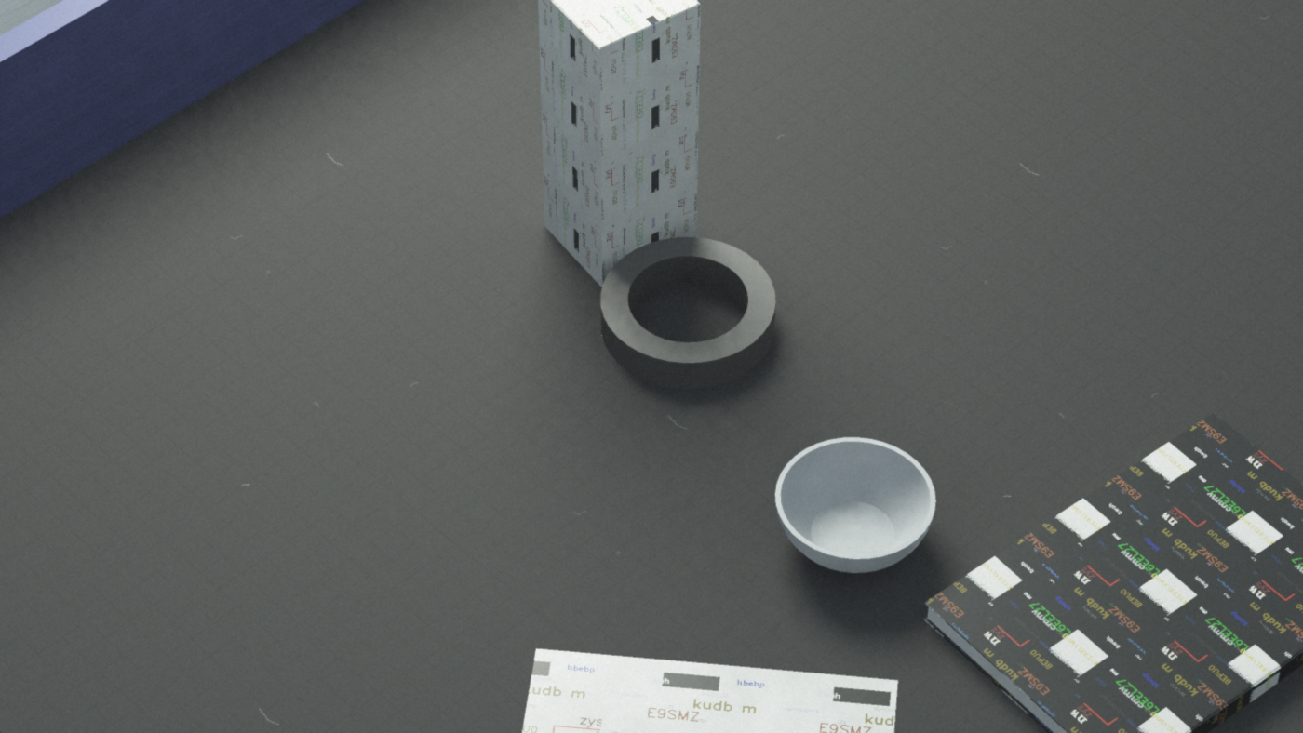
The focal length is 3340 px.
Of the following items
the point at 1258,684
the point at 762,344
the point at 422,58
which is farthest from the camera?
the point at 422,58

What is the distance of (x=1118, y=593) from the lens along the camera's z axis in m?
1.948

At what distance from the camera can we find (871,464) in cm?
200.8

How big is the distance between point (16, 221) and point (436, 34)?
1.062 ft

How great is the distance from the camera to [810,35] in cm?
230.5

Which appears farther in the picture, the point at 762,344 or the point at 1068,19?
the point at 1068,19

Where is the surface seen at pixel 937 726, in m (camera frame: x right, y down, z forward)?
(0.163, 0.205, 1.901)

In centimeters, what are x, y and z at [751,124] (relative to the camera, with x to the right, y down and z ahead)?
(6.7, -16.3, 224.4)

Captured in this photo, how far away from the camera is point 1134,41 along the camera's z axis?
230.2cm

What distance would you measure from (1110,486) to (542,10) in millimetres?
449

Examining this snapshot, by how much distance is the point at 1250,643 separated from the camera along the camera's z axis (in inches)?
75.72

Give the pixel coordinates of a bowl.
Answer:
(854, 503)

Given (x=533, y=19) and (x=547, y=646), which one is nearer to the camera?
(x=547, y=646)

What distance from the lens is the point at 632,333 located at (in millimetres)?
2078

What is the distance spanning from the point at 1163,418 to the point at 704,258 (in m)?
0.307

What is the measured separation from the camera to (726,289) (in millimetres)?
2134

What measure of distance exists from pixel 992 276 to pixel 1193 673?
1.135 feet

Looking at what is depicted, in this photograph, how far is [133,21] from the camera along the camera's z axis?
7.117ft
